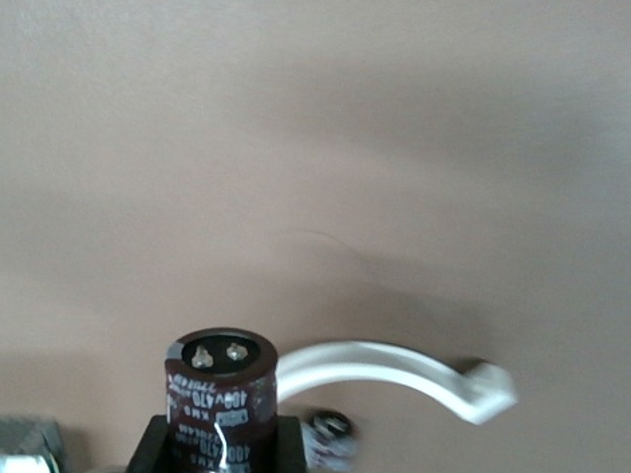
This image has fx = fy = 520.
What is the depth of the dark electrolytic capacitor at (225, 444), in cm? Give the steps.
True size ~ 2.8 cm
Endpoints: (173, 444), (276, 444)
Size in the image = 276 - 173 = 103 px
Depth = focal length * true size / size in the image = 520 * 2.8 / 103 = 14.1 cm
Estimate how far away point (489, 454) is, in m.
0.301
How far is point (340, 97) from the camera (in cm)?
24.1
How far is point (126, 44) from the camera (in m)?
0.243
